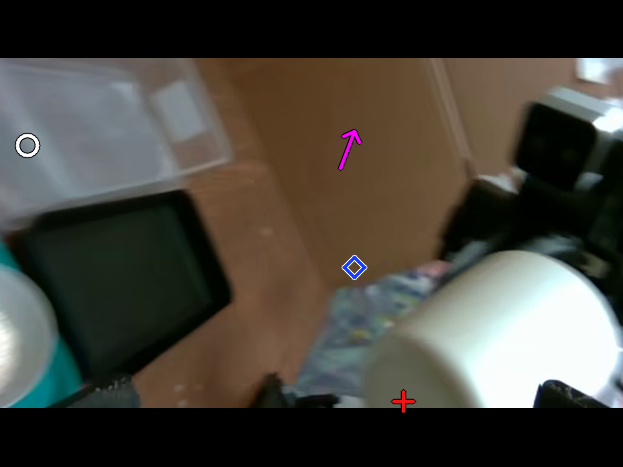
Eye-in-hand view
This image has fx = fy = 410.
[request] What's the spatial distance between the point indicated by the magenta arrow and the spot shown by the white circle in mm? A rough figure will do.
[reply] 699
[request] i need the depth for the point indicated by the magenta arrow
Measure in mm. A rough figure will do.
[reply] 968
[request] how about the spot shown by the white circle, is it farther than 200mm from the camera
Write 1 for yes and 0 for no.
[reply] 1
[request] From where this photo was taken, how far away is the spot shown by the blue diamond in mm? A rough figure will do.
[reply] 1088
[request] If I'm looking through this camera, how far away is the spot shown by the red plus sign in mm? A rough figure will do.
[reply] 151
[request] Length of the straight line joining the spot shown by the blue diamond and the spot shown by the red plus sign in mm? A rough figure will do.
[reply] 940
